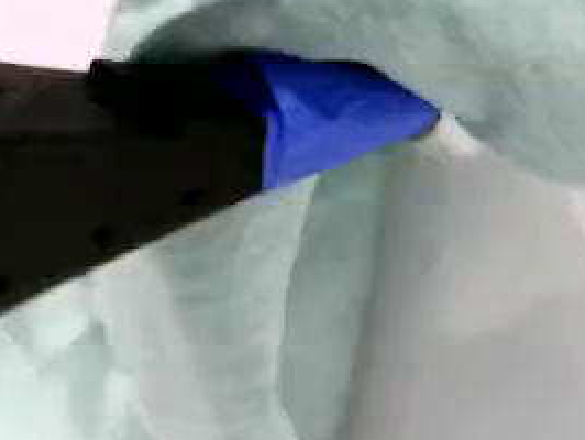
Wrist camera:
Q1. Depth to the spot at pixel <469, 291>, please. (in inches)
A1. 6.9 inches.

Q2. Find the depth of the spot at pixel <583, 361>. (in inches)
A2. 6.1 inches.

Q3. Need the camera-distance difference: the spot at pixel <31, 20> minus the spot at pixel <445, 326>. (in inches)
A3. 6.3 inches.

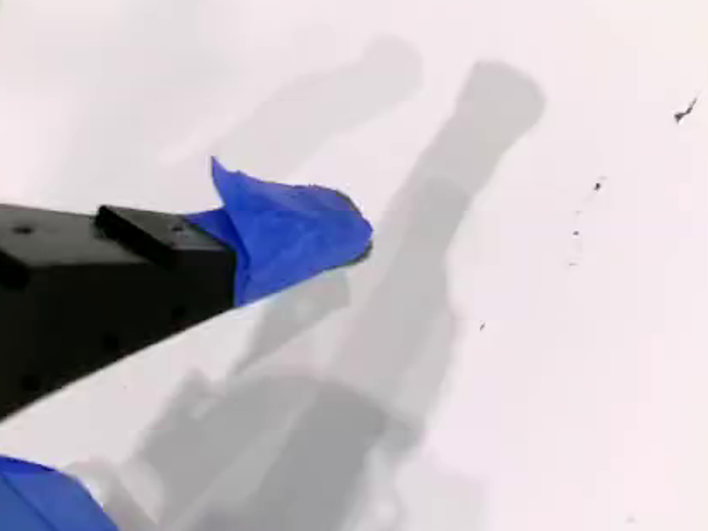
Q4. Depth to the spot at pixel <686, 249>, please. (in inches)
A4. 5.5 inches.

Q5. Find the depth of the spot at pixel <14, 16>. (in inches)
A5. 9.8 inches.

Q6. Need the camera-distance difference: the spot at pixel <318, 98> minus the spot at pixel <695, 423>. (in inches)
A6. 2.4 inches.

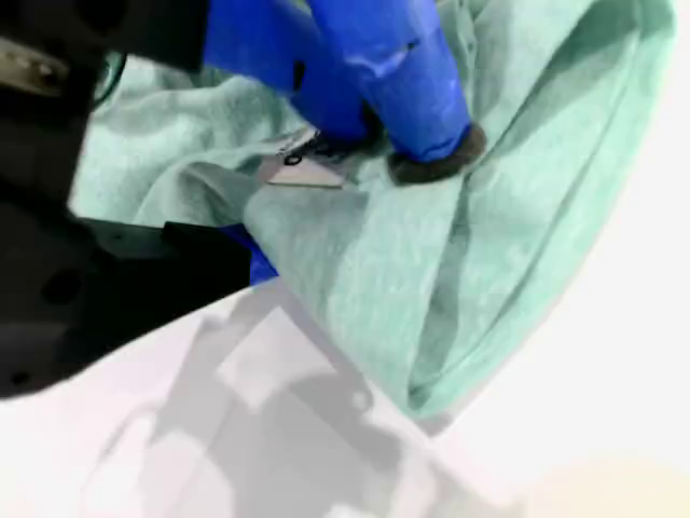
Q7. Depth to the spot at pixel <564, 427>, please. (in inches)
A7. 3.7 inches.

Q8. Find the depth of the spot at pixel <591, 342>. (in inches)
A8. 3.8 inches.

